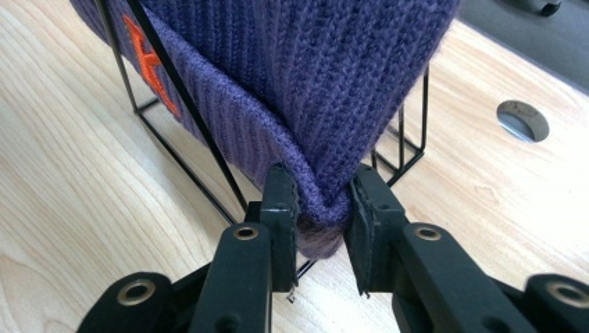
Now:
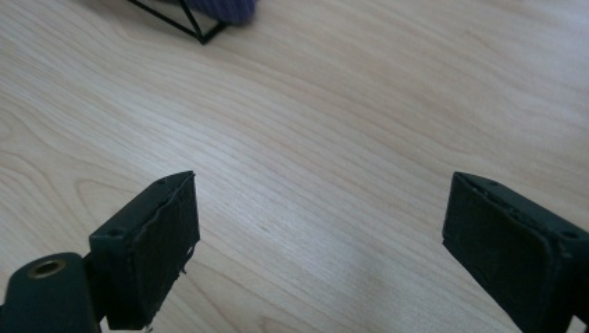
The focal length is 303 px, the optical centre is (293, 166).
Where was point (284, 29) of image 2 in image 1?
hidden
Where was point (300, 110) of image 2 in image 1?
out of view
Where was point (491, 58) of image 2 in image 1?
out of view
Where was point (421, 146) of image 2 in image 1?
out of view
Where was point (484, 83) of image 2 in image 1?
out of view
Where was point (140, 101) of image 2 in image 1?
out of view
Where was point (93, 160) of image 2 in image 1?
out of view
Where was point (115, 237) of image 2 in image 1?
on the gripper
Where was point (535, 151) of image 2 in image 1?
out of view
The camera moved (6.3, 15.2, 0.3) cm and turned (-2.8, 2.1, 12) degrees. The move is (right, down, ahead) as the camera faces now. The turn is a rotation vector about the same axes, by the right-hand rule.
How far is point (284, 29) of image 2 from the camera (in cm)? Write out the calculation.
Match in image 1: hidden, so can't triangulate
Depth ≈ 20.7 cm
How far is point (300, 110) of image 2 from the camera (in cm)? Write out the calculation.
Match in image 1: out of view, so can't triangulate
Depth ≈ 17.8 cm
